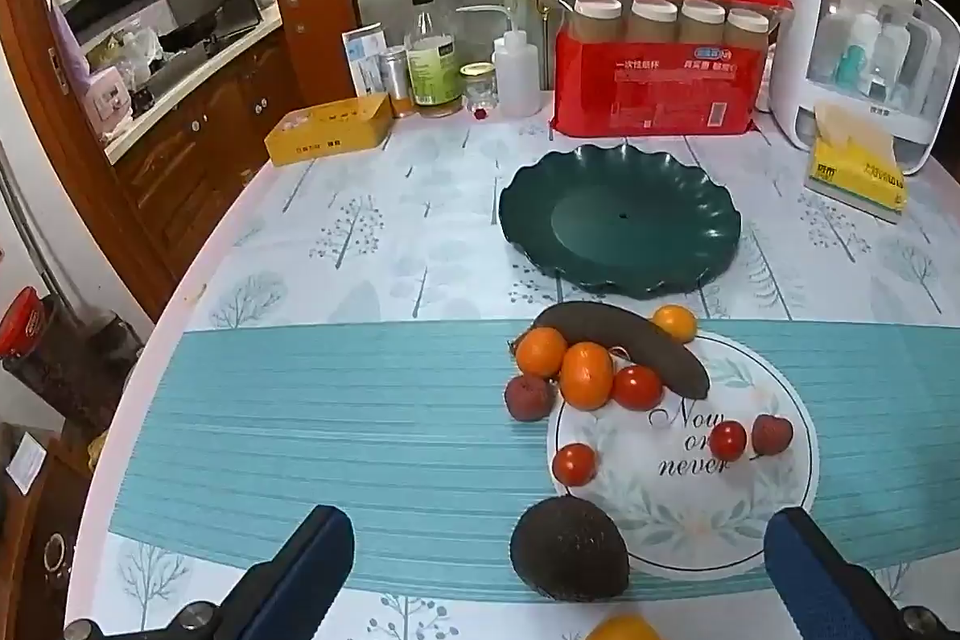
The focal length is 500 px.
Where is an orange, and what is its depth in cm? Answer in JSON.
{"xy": [585, 369], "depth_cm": 33.7}
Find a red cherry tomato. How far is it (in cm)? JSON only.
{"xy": [638, 387], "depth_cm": 34.4}
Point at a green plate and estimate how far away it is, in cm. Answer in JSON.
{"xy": [625, 220], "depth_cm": 48.5}
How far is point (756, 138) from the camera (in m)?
0.618
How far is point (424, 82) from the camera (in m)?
0.613
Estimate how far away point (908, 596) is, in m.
0.261
